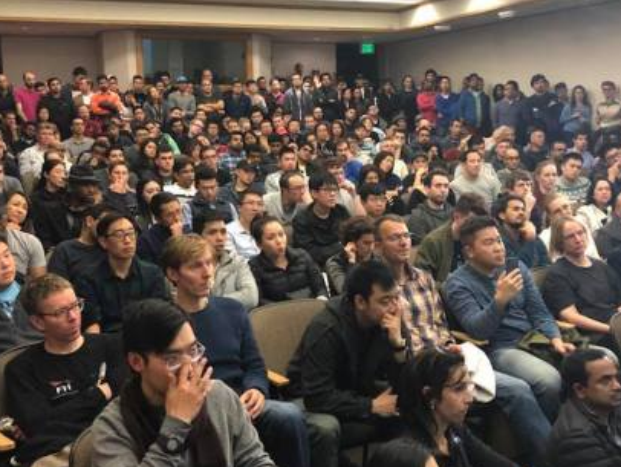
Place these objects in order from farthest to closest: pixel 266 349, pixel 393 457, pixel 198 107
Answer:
pixel 198 107, pixel 266 349, pixel 393 457

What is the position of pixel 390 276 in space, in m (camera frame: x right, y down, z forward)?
(0.28, 0.15, 2.35)

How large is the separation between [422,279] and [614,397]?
3.62ft

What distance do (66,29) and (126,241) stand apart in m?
9.83

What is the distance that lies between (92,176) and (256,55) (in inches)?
342

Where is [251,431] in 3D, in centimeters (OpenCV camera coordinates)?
(-15, 51, 179)

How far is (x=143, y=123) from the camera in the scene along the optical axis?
8111mm

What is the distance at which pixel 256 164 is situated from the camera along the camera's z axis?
6.82 metres

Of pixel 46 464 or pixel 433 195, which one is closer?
pixel 46 464

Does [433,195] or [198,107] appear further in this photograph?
[198,107]

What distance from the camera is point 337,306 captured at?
8.01 ft

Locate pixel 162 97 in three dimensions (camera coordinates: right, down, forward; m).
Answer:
(-2.20, -2.04, 10.24)

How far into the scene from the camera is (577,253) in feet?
11.0

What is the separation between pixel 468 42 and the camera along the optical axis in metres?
12.0

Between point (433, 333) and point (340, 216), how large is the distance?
1501 millimetres

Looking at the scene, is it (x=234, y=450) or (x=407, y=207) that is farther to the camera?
(x=407, y=207)

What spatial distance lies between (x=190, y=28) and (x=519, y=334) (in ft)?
32.2

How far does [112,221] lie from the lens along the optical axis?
2.98 meters

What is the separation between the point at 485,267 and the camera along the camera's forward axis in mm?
3119

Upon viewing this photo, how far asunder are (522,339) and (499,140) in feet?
16.4

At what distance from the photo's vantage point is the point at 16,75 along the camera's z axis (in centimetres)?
1225

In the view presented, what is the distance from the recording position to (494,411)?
2715 millimetres

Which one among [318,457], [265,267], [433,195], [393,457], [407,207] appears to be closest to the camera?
[393,457]
